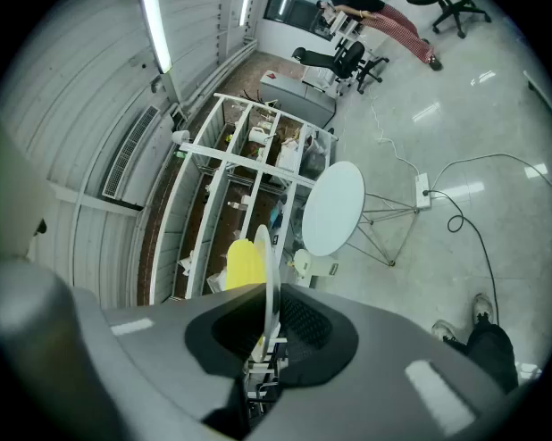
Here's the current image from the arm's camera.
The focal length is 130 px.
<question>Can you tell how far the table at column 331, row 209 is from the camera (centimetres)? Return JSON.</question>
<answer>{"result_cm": 62.5}</answer>
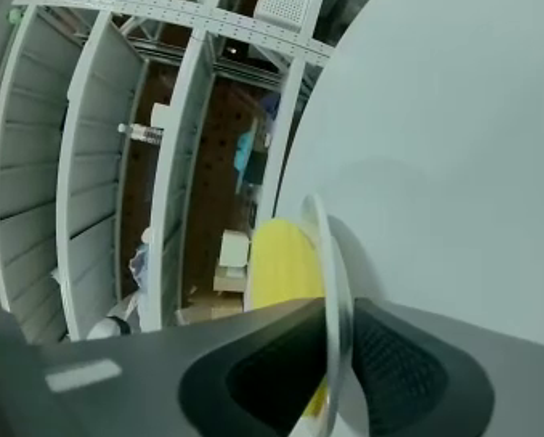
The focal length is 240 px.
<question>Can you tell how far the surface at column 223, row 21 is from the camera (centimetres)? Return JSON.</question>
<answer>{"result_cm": 80.2}</answer>
